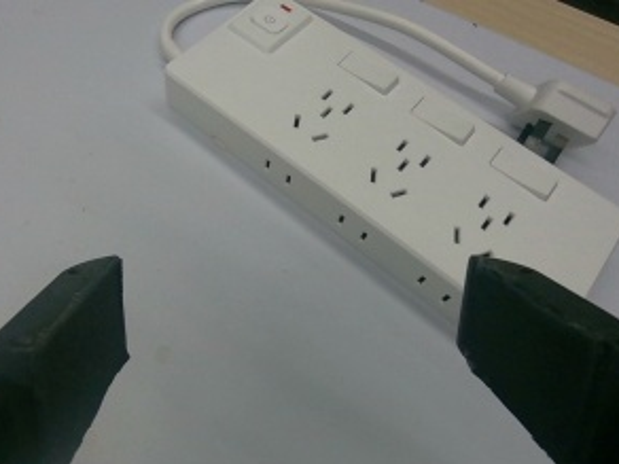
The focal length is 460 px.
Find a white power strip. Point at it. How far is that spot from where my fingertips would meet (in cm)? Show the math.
Where the fingertips would meet: at (285, 280), depth ≈ 11.2 cm
White power strip: at (420, 183), depth ≈ 20.4 cm
Ahead = object depth - fingertip depth = 20.4 - 11.2 = 9.2 cm
Right of the fingertips ≈ 6.7 cm
Down from the fingertips ≈ -3.8 cm
Total distance = √(ahead² + right² + down²) = √(9.2² + 6.7² + (-3.8)²) = 12.0 cm
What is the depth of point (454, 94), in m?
0.26
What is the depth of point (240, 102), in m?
0.22
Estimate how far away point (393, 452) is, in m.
0.18
